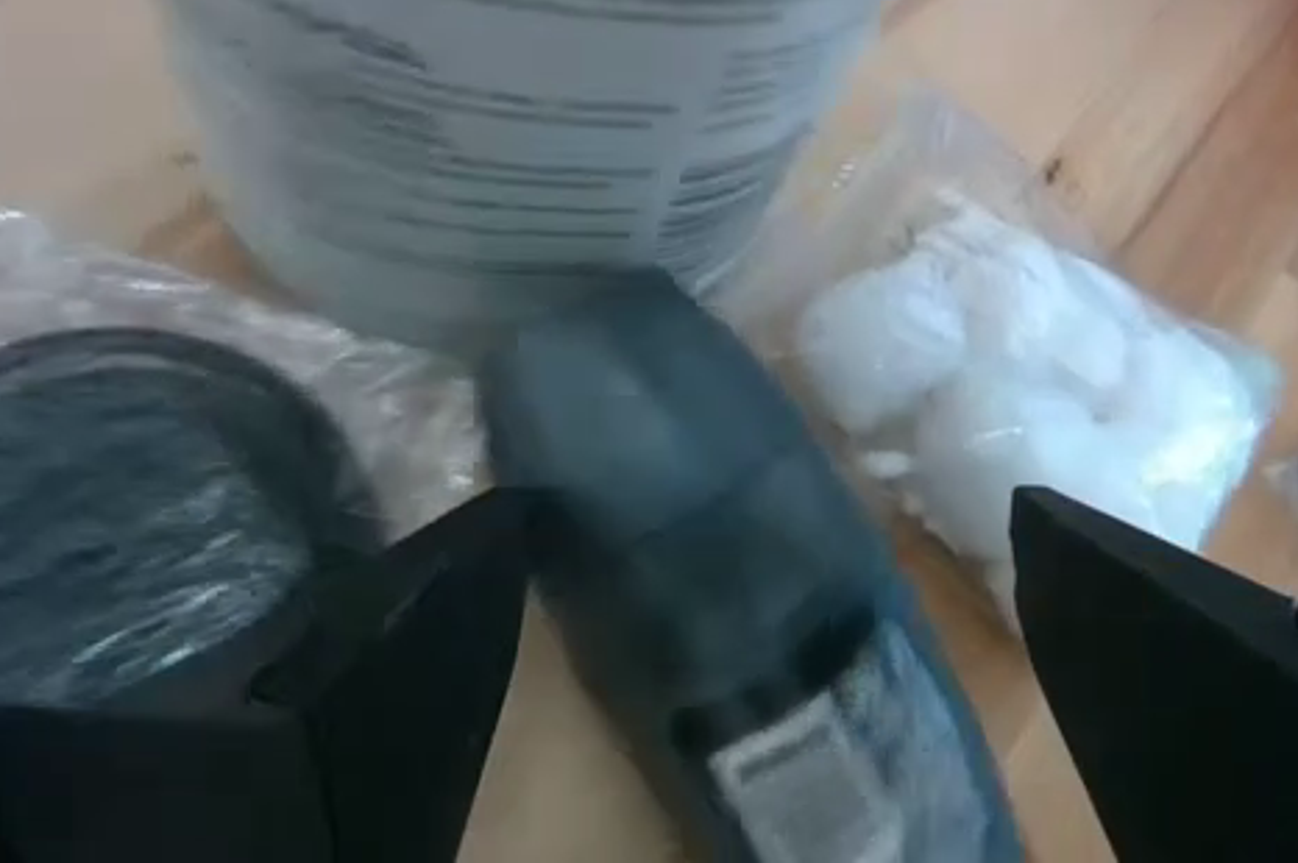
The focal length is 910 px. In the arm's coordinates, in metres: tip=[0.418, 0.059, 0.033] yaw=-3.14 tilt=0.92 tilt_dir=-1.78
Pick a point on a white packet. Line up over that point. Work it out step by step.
White packet: at (1029, 391)
Spot straight below the gripper: (776, 537)
Gap right in the picture ≈ 0.052 m
Gap up in the picture ≈ 0.037 m
Picture right, in the arm's axes = (cos(yaw), sin(yaw)) = (cos(-3.14), sin(-3.14)) = (-1.000, -0.002)
Picture up, in the arm's axes = (-sin(yaw), cos(yaw)) = (0.002, -1.000)
Move = gap right × picture right + gap up × picture up = 0.052 × (-1.000, -0.002) + 0.037 × (0.002, -1.000) = (-0.052, -0.037) m
Goal = tip + move = (0.418, 0.059) + (-0.052, -0.037) = (0.366, 0.022) m
Length of the move = √((-0.052)² + (-0.037)²) = 0.064 m
Lined up before moving (within 0.02 m)? 0.064 ≥ 0.02, so no
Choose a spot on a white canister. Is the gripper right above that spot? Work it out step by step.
White canister: at (527, 54)
Spot straight below the gripper: (776, 537)
Gap right in the picture ≈ -0.038 m
Gap up in the picture ≈ 0.034 m
Picture right, in the arm's axes = (cos(yaw), sin(yaw)) = (cos(-3.14), sin(-3.14)) = (-1.000, -0.002)
Picture up, in the arm's axes = (-sin(yaw), cos(yaw)) = (0.002, -1.000)
Move = gap right × picture right + gap up × picture up = -0.038 × (-1.000, -0.002) + 0.034 × (0.002, -1.000) = (0.038, -0.034) m
Goal = tip + move = (0.418, 0.059) + (0.038, -0.034) = (0.456, 0.025) m
Length of the move = √(0.038² + (-0.034)²) = 0.051 m
Lined up (within 0.02 m)? 0.051 ≥ 0.02, so no
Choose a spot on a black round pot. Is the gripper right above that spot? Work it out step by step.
Black round pot: at (57, 516)
Spot straight below the gripper: (776, 537)
Gap right in the picture ≈ -0.089 m
Gap up in the picture ≈ 0.003 m
Picture right, in the arm's axes = (cos(yaw), sin(yaw)) = (cos(-3.14), sin(-3.14)) = (-1.000, -0.002)
Picture up, in the arm's axes = (-sin(yaw), cos(yaw)) = (0.002, -1.000)
Move = gap right × picture right + gap up × picture up = -0.089 × (-1.000, -0.002) + 0.003 × (0.002, -1.000) = (0.089, -0.003) m
Goal = tip + move = (0.418, 0.059) + (0.089, -0.003) = (0.507, 0.056) m
Length of the move = √(0.089² + (-0.003)²) = 0.089 m
Lined up (within 0.02 m)? 0.089 ≥ 0.02, so no
